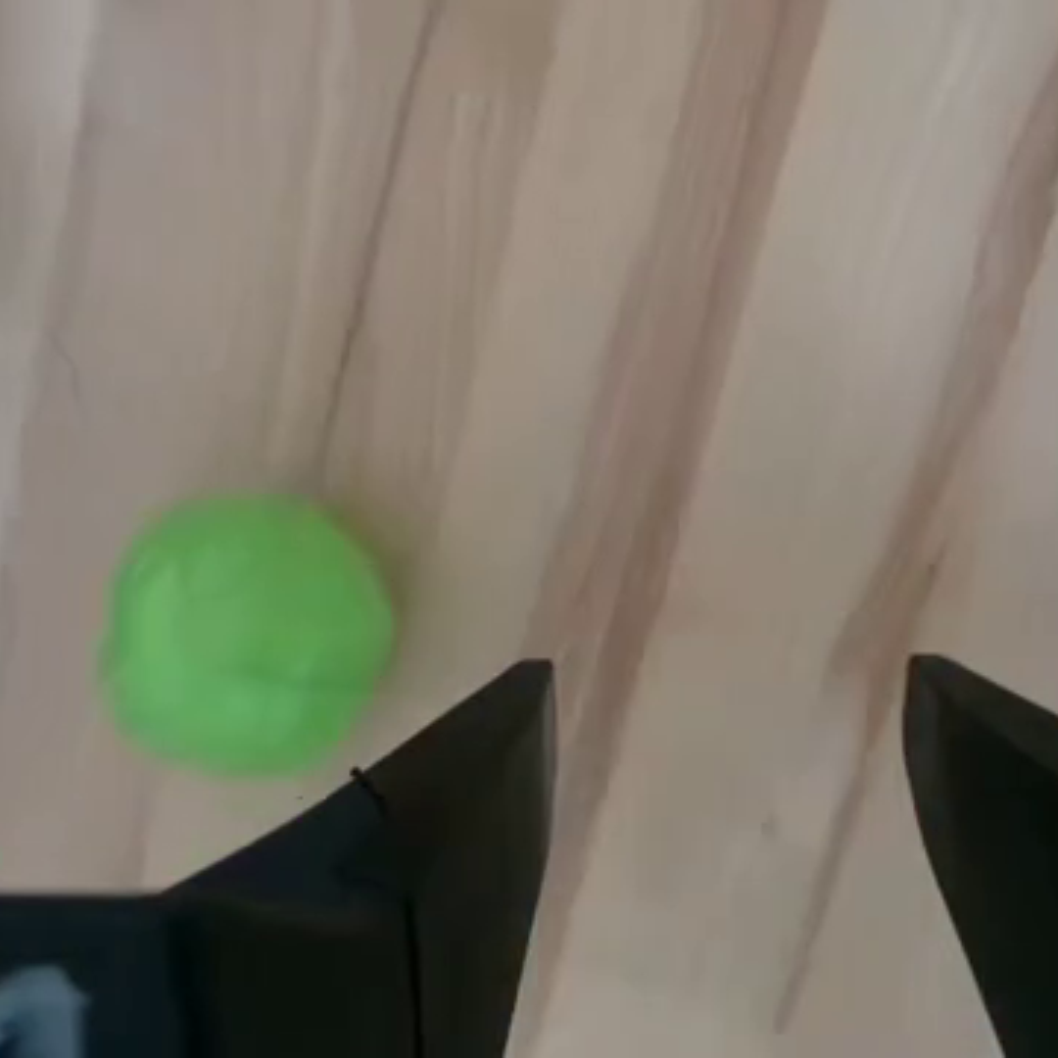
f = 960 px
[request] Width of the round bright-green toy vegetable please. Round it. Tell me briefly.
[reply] The width of the round bright-green toy vegetable is 5 cm.
